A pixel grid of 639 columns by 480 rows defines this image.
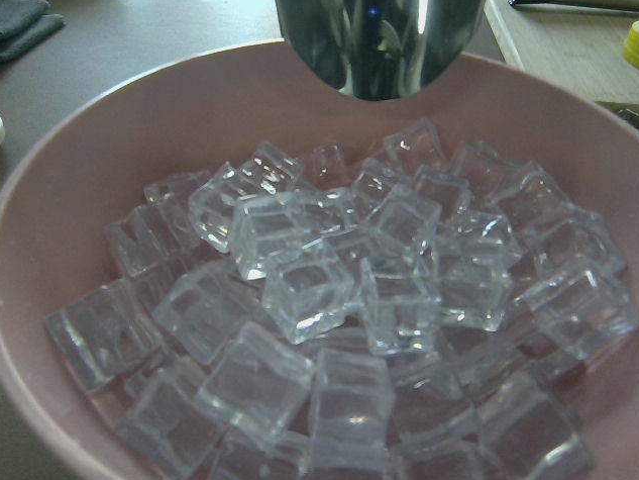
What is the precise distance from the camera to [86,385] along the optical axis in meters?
0.12

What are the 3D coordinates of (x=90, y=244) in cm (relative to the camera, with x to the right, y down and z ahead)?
(-8.5, 0.1, 17.4)

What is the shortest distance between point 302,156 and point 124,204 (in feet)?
0.28

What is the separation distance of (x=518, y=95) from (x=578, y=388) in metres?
0.12

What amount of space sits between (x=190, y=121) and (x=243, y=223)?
0.06 meters

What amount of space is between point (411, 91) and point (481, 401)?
0.11 meters

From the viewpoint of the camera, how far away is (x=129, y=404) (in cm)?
12.6

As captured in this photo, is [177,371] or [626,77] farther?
[626,77]

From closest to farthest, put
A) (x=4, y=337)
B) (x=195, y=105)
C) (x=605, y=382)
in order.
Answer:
(x=4, y=337) → (x=605, y=382) → (x=195, y=105)

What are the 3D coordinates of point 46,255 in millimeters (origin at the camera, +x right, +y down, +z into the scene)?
(-87, 5, 149)

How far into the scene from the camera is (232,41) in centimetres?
42.0

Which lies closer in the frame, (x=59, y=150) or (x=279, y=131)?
(x=59, y=150)

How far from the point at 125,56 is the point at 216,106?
0.23m

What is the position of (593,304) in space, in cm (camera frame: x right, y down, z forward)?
(9.3, 2.2, 15.9)

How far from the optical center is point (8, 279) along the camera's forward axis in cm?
12.6

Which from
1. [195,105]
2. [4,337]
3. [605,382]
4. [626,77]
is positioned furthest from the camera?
[626,77]

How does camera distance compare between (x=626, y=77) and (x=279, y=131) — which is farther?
(x=626, y=77)

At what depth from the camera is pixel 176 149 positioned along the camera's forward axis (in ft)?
0.70

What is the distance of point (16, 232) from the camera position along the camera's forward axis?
0.14 meters

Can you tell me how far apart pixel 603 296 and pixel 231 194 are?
0.485ft

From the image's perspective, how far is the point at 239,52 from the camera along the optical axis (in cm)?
21.4

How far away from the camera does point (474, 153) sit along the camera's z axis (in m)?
0.21

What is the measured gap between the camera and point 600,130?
184 mm
